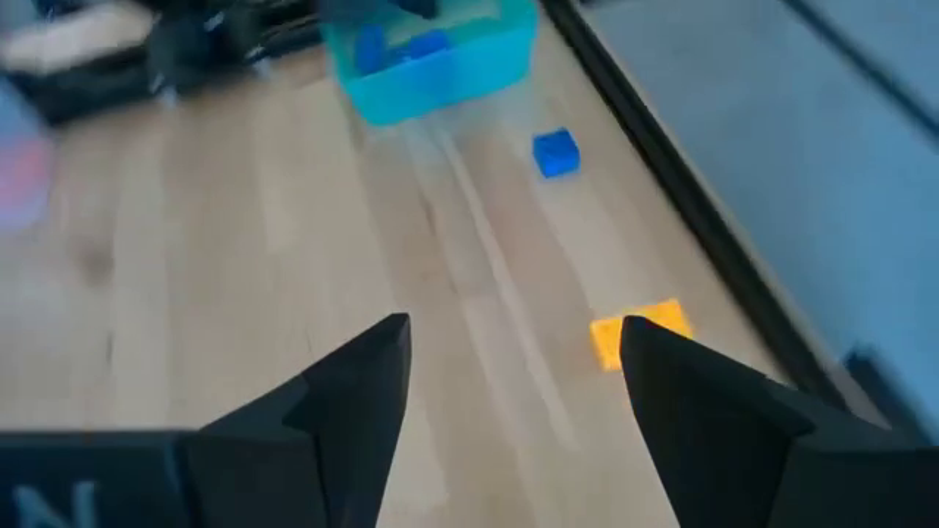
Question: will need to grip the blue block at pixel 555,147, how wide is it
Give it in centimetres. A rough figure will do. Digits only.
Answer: 4

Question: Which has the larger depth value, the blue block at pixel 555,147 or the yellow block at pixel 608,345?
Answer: blue block

